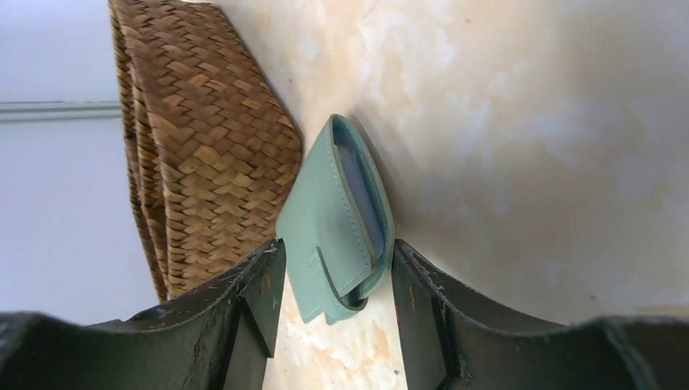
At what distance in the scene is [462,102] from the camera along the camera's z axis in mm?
123

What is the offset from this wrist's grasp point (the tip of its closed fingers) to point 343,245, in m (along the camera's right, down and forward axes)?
(0.003, 0.001, 0.008)

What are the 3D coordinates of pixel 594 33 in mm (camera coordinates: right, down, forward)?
(64, -42, 89)

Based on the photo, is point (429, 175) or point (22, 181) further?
point (22, 181)

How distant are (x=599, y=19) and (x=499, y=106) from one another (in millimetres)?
33

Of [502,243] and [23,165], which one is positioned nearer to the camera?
[502,243]

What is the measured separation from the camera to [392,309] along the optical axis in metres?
0.177

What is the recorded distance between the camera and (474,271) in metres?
0.132

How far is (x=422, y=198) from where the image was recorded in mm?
147

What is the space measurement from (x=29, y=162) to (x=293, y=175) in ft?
2.498

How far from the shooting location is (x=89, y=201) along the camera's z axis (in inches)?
28.89

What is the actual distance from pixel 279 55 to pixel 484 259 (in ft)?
0.578

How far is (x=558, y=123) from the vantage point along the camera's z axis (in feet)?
0.326

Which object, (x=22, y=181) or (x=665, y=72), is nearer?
(x=665, y=72)

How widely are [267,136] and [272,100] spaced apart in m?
0.033

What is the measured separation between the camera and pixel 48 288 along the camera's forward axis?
671 millimetres

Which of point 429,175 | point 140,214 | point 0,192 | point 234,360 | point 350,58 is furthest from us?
point 0,192

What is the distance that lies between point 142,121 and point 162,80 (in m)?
0.077

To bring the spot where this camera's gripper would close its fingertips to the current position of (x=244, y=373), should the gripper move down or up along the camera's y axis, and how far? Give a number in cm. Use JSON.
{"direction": "down", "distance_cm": 2.4}

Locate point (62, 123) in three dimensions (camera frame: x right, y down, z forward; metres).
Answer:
(-0.597, -0.156, 0.735)

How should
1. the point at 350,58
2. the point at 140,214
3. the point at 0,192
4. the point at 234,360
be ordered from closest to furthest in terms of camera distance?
1. the point at 234,360
2. the point at 350,58
3. the point at 140,214
4. the point at 0,192

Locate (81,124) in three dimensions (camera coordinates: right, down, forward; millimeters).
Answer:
(-571, -158, 754)

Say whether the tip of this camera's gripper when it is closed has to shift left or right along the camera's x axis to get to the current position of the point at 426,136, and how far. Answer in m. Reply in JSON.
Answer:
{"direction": "right", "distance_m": 0.036}

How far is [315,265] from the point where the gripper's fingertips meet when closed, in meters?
0.038

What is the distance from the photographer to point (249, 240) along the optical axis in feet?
0.858

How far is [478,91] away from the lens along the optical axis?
0.386 ft

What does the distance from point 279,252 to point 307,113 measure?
0.105m
